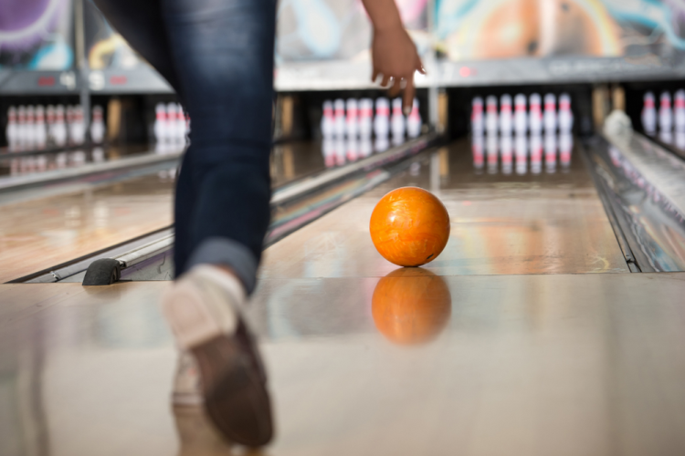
From the lens, the orange bowling ball at pixel <409, 226> is about 334 cm away.
The span of the orange bowling ball at pixel <409, 226> from edge to edge is 22 cm.
